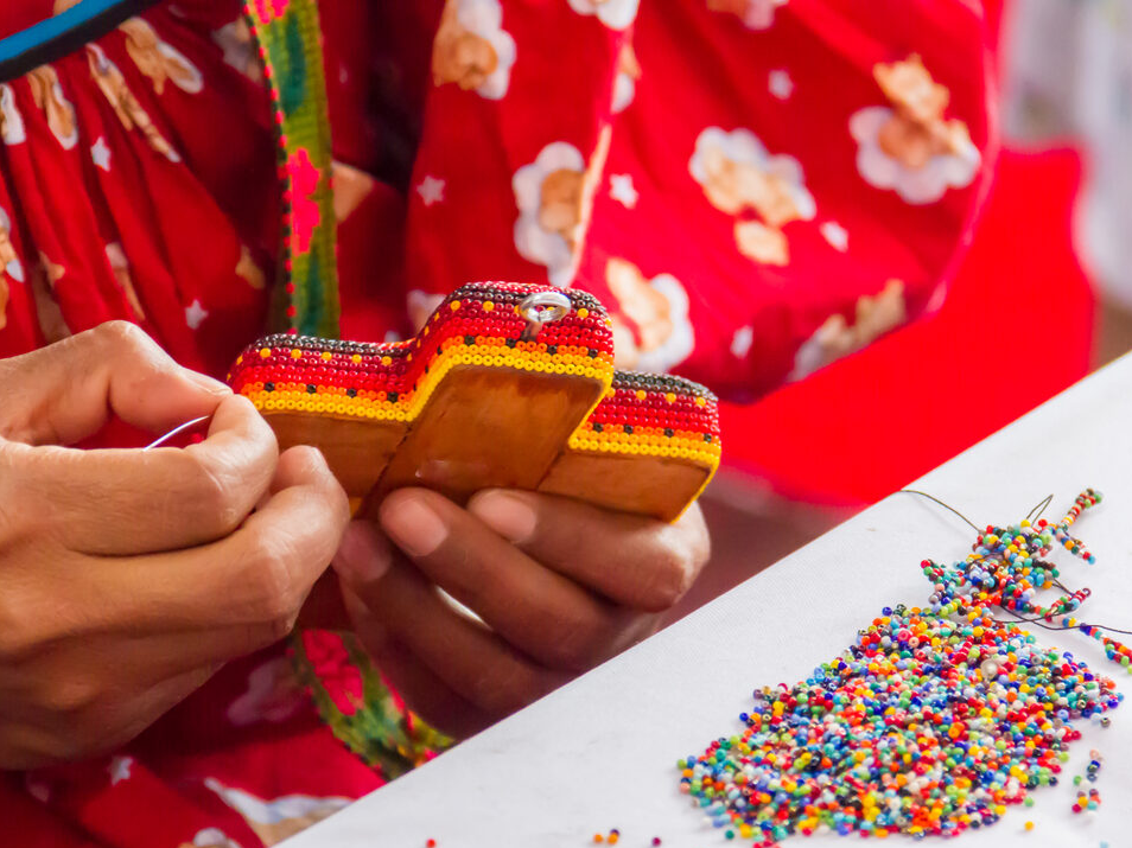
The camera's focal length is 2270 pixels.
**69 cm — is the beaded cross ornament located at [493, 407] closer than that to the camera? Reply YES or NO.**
YES

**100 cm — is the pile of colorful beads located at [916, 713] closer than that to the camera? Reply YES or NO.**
YES

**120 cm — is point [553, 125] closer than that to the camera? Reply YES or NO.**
YES

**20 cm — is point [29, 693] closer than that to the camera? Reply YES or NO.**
NO

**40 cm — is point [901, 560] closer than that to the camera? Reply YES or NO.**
NO

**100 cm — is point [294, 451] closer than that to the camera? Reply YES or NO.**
YES

